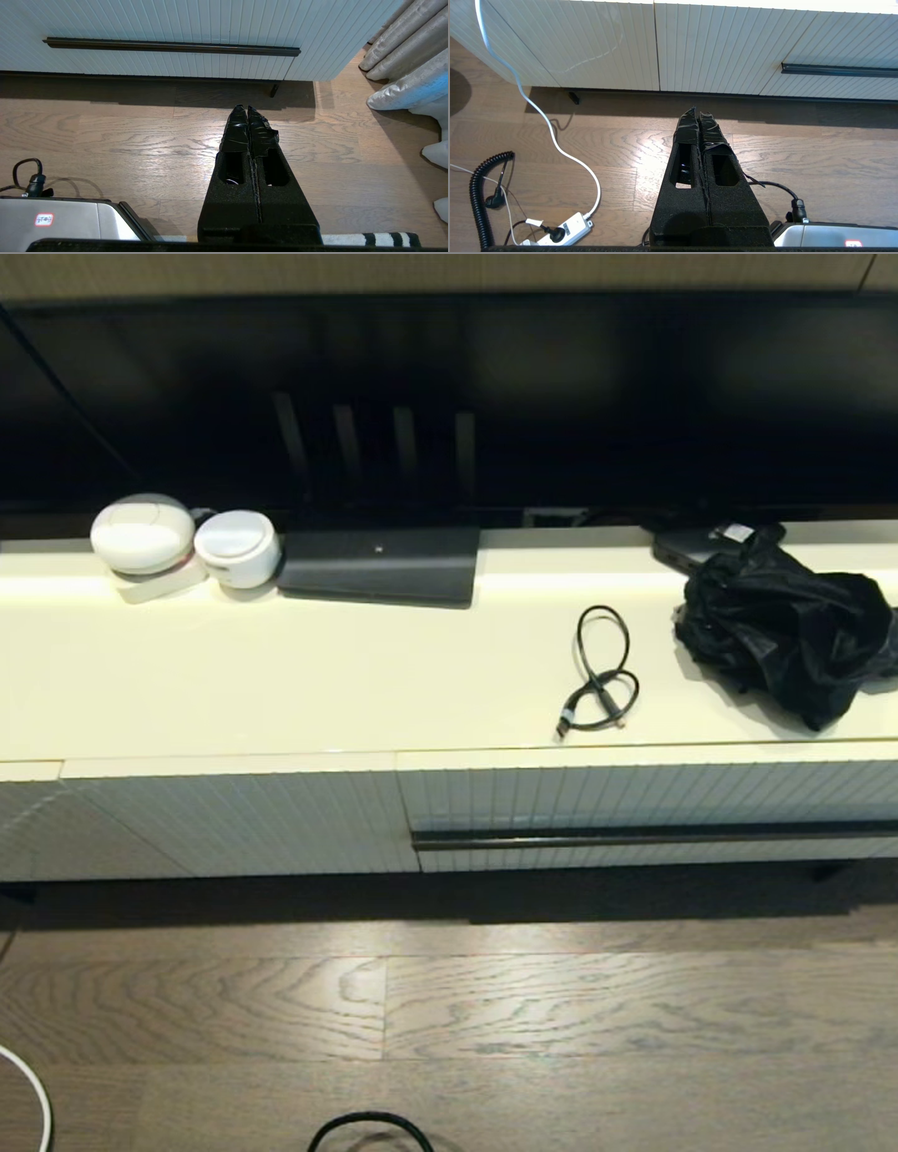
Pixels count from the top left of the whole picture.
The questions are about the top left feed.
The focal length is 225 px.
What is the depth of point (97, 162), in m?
0.694
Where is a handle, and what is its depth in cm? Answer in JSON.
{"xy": [171, 47], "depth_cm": 52.2}
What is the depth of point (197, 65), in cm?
60.3
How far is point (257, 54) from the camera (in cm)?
53.5
